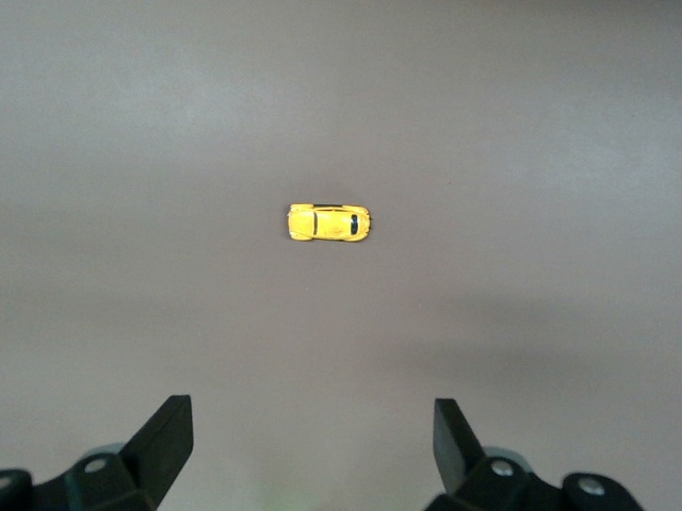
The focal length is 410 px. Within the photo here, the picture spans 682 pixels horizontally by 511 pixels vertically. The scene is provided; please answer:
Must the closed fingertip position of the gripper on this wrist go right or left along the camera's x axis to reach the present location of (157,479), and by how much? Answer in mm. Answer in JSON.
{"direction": "left", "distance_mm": 45}

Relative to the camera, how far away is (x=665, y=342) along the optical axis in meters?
0.576

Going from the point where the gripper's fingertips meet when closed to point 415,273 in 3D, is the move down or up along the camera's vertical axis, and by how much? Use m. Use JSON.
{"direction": "up", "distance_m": 0.038}

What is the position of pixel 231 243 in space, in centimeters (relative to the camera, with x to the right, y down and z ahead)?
(-15.4, -1.9, 56.6)

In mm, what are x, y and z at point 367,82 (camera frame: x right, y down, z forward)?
(30, -223, 524)

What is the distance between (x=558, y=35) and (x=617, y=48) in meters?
0.075

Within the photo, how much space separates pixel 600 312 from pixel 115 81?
72.3cm

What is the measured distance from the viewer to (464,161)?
53.9 cm

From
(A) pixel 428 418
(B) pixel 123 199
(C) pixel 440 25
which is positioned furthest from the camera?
(A) pixel 428 418

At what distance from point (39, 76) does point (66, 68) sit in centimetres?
3.7

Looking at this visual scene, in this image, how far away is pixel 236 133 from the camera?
0.540 meters

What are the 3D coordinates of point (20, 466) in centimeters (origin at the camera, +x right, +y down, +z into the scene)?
(-50.2, 32.7, 63.7)

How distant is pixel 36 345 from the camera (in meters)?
0.600

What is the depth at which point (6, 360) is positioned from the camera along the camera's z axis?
605 millimetres

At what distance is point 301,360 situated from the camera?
0.595 metres

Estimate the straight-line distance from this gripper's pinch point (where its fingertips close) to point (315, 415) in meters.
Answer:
0.480

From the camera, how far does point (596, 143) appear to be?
53.0 centimetres

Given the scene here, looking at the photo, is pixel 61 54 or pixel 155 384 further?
pixel 155 384

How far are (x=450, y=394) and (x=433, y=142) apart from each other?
1.171 feet

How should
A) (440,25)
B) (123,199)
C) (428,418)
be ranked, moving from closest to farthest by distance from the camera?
(440,25) < (123,199) < (428,418)

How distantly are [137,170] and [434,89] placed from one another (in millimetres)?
405

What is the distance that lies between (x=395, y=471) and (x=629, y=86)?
62.0cm

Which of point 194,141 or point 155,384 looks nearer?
point 194,141

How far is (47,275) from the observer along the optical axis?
579 millimetres

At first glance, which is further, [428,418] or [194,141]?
[428,418]

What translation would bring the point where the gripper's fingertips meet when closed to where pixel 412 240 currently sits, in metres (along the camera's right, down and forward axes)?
(0.105, -0.083, 0.396)

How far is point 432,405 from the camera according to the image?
1.972ft
